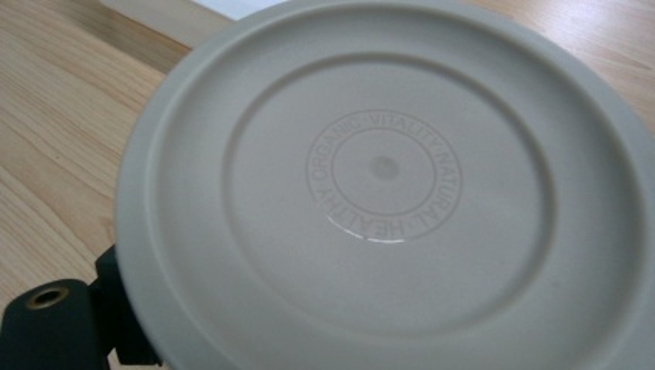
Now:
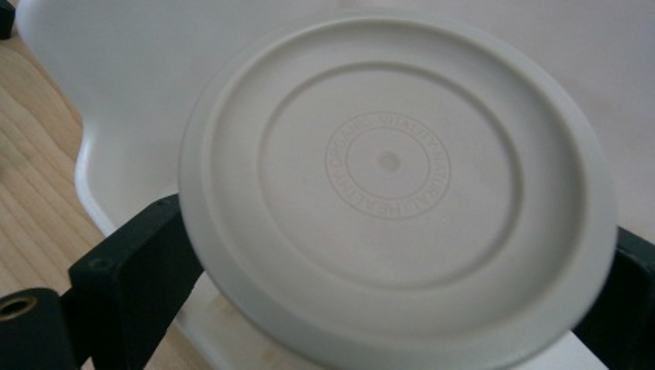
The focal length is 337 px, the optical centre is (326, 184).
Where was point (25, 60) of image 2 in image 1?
out of view
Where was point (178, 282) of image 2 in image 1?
on the gripper
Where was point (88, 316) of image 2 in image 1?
on the gripper
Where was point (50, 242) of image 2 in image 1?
[34, 21]
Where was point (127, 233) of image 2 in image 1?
on the gripper
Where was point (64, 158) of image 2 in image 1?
out of view
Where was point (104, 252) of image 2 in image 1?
on the gripper
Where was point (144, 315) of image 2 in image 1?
on the gripper
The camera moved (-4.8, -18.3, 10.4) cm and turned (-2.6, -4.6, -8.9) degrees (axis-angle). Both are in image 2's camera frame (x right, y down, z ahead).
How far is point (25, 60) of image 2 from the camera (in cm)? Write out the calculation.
Match in image 1: out of view, so can't triangulate
Depth ~ 19.4 cm
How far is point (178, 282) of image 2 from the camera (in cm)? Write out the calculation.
Match in image 1: it moves with the camera, so can't triangulate
Depth ~ 8.2 cm
